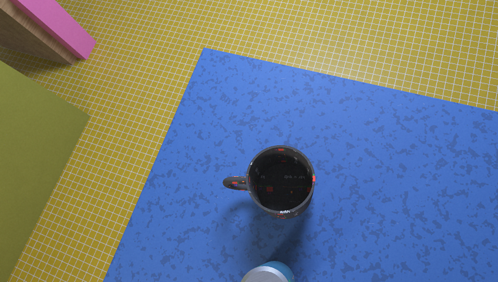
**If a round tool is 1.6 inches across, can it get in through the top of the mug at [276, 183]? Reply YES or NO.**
YES.

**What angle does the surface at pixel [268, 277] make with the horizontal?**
0 degrees.

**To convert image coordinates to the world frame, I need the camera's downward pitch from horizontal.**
70 degrees.

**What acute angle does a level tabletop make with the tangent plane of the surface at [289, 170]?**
0 degrees.

